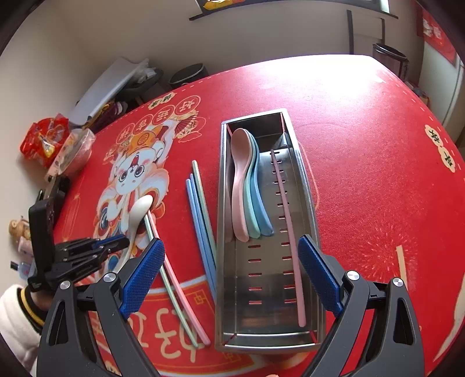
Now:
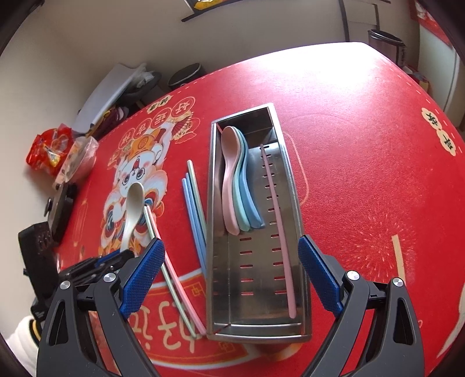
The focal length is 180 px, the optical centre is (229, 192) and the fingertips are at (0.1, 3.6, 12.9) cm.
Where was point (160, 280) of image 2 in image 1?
[159, 286]
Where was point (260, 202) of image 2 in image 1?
[270, 209]
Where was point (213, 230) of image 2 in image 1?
[224, 234]
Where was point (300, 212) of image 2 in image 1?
[315, 221]
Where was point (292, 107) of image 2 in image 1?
[302, 114]
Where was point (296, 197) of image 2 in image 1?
[312, 206]
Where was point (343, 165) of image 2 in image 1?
[353, 176]
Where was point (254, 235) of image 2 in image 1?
[263, 243]
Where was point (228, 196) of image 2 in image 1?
[238, 200]
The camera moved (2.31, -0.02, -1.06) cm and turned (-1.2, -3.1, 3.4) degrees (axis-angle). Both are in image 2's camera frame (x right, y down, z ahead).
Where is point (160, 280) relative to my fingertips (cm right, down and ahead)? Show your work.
Match in image 1: (159, 286)
Lens distortion: noticeable, but triangulation still works here
Corrected for the turn = (159, 286) rotated by (1.2, 3.1, -3.4) degrees = (176, 283)
Parallax in x = 176 - 160 = 16 px
Pixels from centre = 176 - 229 = -53 px
Depth = (focal length × move right - pixels from centre × move ahead) / parallax = (180 × 2.31 - (-53) × (-1.06)) / 16 = (415.8 - 56.18) / 16 = 359.62 / 16 = 22.5 cm
Right of the camera ≈ -10.0 cm
Down from the camera ≈ 12.8 cm
From the fingertips = (right, down, depth) - fingertips = (-10.0, 12.8, 22.5) - (0.1, 3.6, 12.9) = (-10.1, 9.2, 9.6) cm
Would closing now pinch that exact spot? no
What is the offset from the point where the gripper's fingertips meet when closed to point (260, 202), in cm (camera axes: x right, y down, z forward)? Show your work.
Match in image 1: (270, 209)
Lens distortion: small
Corrected for the turn = (270, 209) rotated by (1.2, 3.1, -3.4) degrees = (281, 203)
Parallax in x = 281 - 260 = 21 px
Pixels from centre = 281 - 229 = 52 px
Depth = (focal length × move right - pixels from centre × move ahead) / parallax = (180 × 2.31 - 52 × (-1.06)) / 21 = (415.8 - (-55.12)) / 21 = 470.92 / 21 = 22.4 cm
Right of the camera ≈ 4.0 cm
Down from the camera ≈ 1.3 cm
From the fingertips = (right, down, depth) - fingertips = (4.0, 1.3, 22.4) - (0.1, 3.6, 12.9) = (3.9, -2.3, 9.5) cm
Would closing now pinch that exact spot? no
